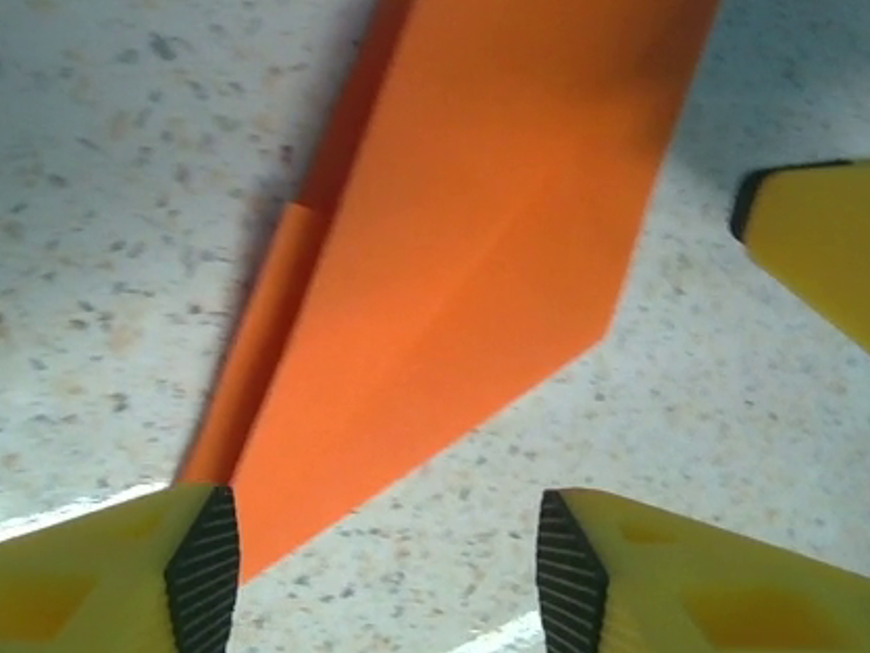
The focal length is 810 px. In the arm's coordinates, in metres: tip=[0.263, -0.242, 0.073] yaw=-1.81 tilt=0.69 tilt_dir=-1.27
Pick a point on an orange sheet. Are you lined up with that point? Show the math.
Orange sheet: pixel (448, 258)
Going straight down, the gripper lands at: (184, 378)
Offset right in the image ≈ 0.055 m
Offset up in the image ≈ 0.018 m
Image right, in the arm's axes = (cos(yaw), sin(yaw)) = (cos(-1.81), sin(-1.81)) = (-0.237, -0.972)
Image up, in the arm's axes = (-sin(yaw), cos(yaw)) = (0.972, -0.237)
Move = offset right × image right + offset up × image up = 0.055 × (-0.237, -0.972) + 0.018 × (0.972, -0.237) = (0.004, -0.058) m
Goal = tip + move = (0.263, -0.242) + (0.004, -0.058) = (0.267, -0.300) m
Length of the move = √(0.004² + (-0.058)²) = 0.058 m
Lined up (within 0.02 m)? 0.058 ≥ 0.02, so no
